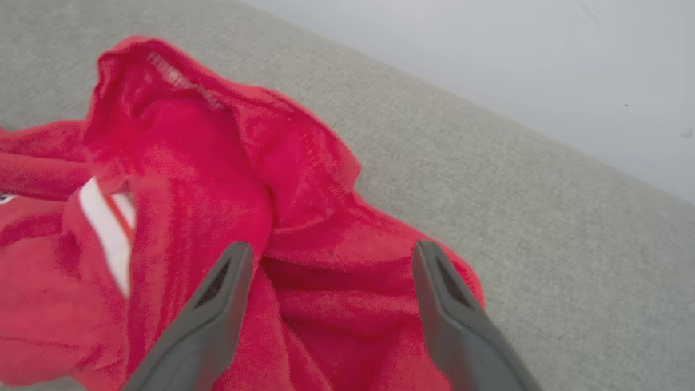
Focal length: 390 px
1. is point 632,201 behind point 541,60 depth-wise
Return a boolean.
False
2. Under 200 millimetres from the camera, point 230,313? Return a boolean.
True
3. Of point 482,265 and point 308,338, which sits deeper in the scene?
point 482,265
